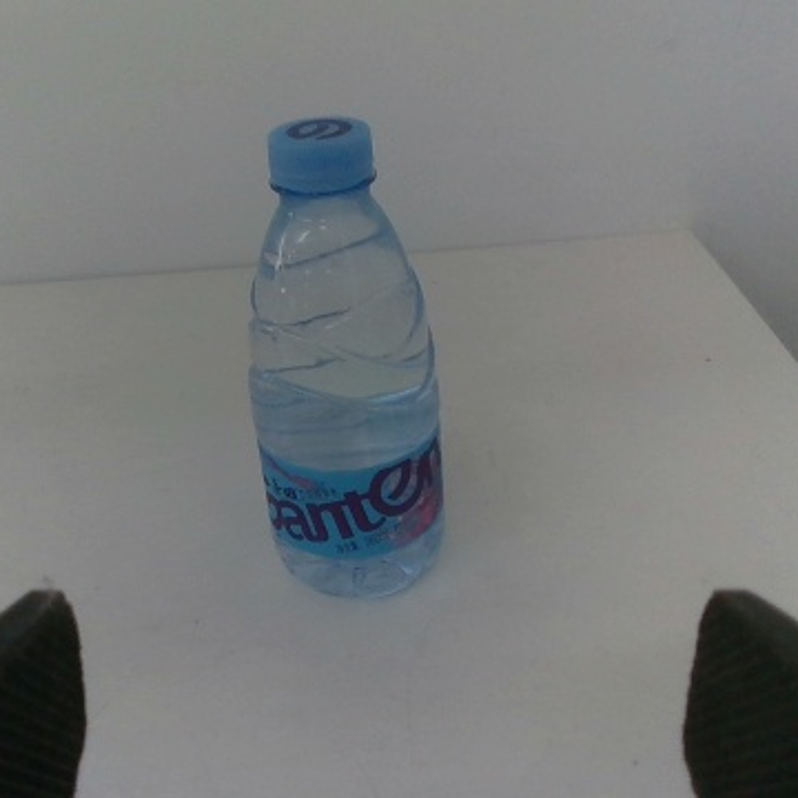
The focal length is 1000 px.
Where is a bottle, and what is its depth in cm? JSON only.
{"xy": [344, 400], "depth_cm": 32.1}
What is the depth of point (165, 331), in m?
0.568
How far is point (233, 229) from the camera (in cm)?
63.1
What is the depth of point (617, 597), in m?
0.357
